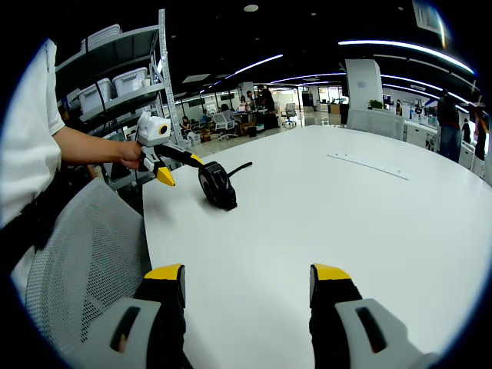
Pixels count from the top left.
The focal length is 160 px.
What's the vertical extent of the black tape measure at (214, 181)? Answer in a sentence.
It's 8 centimetres tall.

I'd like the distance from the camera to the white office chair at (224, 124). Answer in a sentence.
It's roughly 483 centimetres from the lens.

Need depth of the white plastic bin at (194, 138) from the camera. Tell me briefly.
Roughly 471 centimetres from the viewpoint.

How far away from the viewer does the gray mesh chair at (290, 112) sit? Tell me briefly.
Maybe 530 centimetres.

